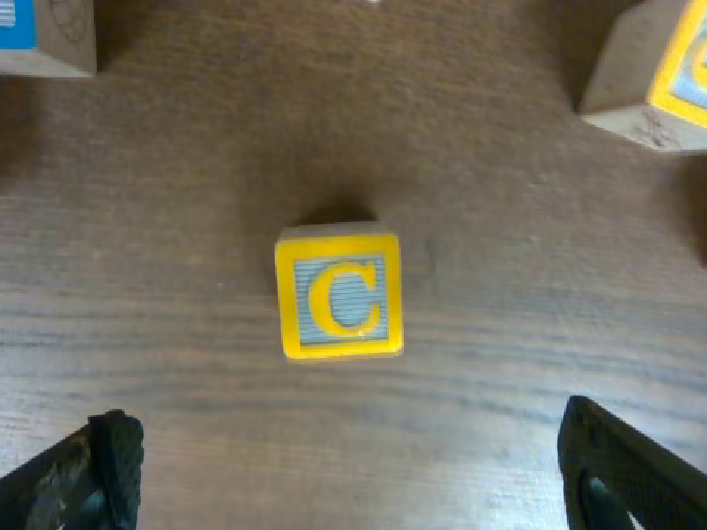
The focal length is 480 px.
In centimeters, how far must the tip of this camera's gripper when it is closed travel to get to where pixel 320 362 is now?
5.6

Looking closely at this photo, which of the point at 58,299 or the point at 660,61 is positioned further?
the point at 58,299

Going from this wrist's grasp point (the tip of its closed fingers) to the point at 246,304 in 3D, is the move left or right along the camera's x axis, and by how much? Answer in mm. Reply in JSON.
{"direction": "left", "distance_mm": 28}

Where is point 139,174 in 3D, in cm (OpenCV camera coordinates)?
(-6.2, -2.6, 13.7)

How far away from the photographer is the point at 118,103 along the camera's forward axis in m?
0.133

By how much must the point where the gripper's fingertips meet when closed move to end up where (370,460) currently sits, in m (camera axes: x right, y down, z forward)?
(0.010, 0.030, 0.063)

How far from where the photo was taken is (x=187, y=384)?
14.9 cm

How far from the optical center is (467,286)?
5.90 inches

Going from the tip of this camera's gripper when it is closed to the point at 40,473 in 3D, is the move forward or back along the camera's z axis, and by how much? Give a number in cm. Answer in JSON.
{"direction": "back", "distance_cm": 2.6}

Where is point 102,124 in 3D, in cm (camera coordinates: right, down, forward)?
(-7.2, -4.0, 13.4)

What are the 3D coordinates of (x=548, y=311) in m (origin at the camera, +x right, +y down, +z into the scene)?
(0.062, 0.015, 0.153)

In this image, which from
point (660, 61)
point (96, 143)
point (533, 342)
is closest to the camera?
point (660, 61)

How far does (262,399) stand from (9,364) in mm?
79

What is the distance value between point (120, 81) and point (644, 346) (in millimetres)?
180

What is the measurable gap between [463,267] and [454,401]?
1.74 inches

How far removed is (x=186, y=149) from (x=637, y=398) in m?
0.164

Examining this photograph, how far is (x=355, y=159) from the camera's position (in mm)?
141

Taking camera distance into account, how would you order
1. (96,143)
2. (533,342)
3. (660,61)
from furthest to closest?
(533,342) > (96,143) > (660,61)

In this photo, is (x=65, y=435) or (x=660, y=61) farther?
(x=65, y=435)

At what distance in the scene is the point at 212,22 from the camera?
0.431 ft

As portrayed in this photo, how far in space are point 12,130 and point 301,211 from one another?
0.086 m

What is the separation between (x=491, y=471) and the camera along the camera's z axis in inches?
6.37

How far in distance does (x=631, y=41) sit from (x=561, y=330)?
3.31 inches

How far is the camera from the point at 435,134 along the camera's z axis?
0.141 m

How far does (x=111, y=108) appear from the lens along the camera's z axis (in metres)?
0.133

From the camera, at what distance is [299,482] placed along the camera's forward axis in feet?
0.516
